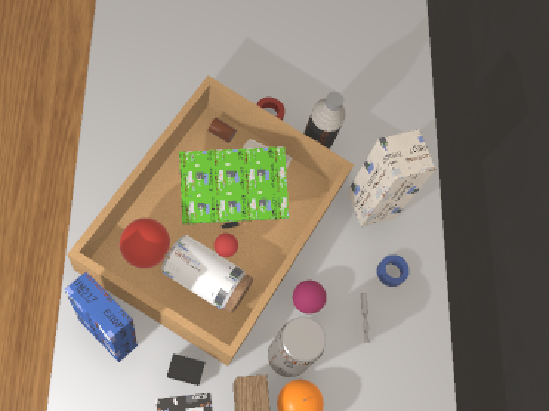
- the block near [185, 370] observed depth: 104.9 centimeters.
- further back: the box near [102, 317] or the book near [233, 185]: The book.
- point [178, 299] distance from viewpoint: 112.5 centimeters.
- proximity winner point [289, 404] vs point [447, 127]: Point [289, 404].
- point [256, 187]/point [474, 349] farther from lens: Point [474, 349].
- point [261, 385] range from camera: 102.0 centimeters.
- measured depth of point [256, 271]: 116.5 centimeters.
